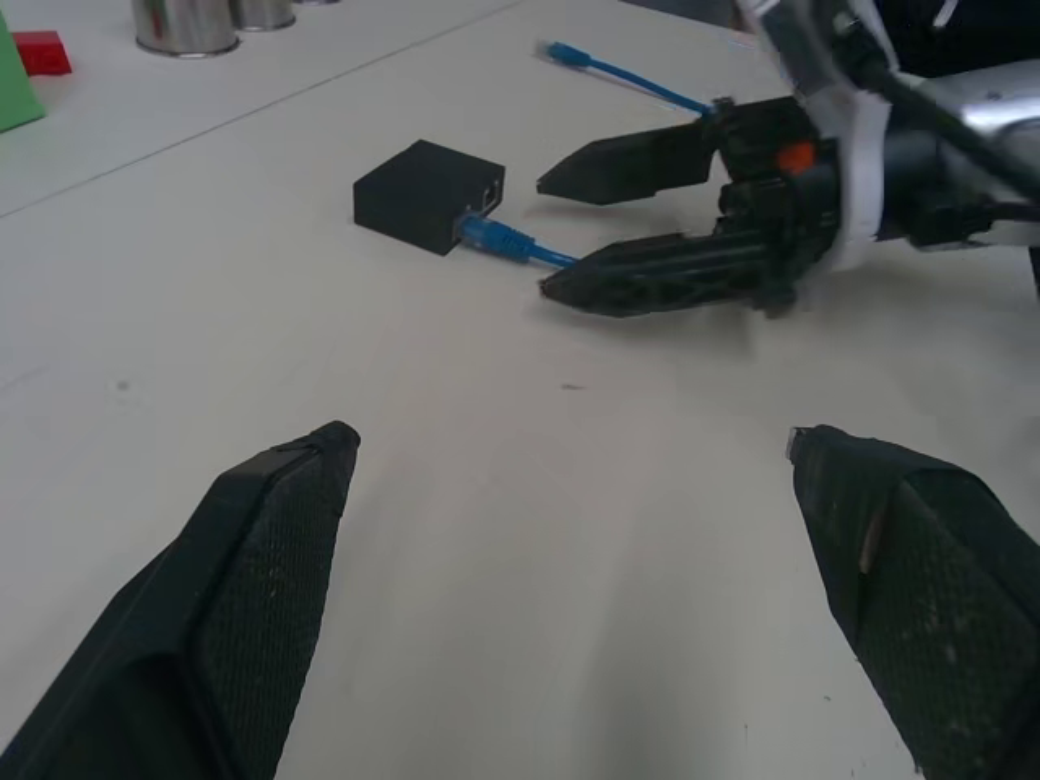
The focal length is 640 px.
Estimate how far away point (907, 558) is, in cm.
7.1
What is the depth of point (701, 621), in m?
0.160
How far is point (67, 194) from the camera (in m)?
0.258
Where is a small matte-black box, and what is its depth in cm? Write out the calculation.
Position in the image: (416, 195)
Edges: (367, 175), (483, 214)
Span in the image = √((483 - 367)² + (214 - 175)²) = 122 px
True span ≈ 5.0 cm
Depth = focal length · true span / span in the image = 640 · 5.0 / 122 = 26.2 cm
